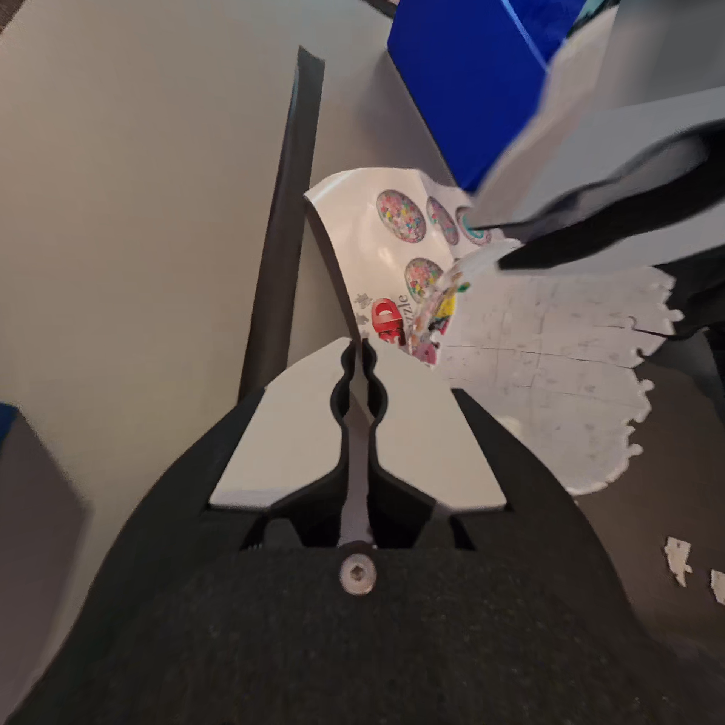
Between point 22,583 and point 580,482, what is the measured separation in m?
0.23

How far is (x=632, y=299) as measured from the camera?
164 mm

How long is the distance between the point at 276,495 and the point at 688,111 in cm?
12.9

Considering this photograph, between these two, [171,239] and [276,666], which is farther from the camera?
[171,239]

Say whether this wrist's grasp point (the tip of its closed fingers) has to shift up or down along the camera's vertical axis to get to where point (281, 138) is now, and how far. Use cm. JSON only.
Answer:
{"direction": "up", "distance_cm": 16.2}

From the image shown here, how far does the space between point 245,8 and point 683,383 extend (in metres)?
0.60

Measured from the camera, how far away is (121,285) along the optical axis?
6.31 inches

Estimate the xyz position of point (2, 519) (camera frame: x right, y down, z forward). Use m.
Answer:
(-0.142, 0.062, 0.120)

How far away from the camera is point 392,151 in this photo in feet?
0.92

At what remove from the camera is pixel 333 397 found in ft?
0.30

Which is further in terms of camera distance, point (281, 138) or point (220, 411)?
point (281, 138)

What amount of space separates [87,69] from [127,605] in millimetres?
291

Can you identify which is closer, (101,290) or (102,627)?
(102,627)

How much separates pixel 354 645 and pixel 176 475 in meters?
0.05

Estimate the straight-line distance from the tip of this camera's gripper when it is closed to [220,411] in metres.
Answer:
0.08

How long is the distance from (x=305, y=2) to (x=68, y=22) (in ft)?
0.70

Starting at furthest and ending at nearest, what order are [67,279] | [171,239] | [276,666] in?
[171,239]
[67,279]
[276,666]

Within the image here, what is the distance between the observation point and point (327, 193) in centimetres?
20.9

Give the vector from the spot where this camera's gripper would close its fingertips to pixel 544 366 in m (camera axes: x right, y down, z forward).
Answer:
(0.125, 0.012, 0.063)

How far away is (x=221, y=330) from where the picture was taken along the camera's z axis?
174 millimetres

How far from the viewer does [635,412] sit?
0.17m

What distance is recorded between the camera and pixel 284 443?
77 millimetres

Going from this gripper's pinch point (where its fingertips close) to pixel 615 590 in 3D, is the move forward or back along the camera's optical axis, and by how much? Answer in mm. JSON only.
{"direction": "back", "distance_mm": 92}

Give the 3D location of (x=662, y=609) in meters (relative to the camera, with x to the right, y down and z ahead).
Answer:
(0.242, 0.199, 0.245)

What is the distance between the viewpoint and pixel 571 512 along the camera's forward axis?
0.06m

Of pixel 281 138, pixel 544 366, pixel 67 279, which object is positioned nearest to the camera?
pixel 67 279

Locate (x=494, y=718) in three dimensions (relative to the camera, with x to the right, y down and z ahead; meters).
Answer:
(0.016, 0.043, 0.036)
